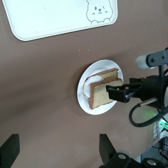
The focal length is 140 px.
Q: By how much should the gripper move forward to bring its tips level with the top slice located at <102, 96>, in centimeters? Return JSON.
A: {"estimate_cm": 35.3}
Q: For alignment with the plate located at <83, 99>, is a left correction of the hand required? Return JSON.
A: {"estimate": false}
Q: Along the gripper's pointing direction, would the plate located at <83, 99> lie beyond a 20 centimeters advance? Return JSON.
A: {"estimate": true}
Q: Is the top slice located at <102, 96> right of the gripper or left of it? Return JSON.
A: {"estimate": "right"}
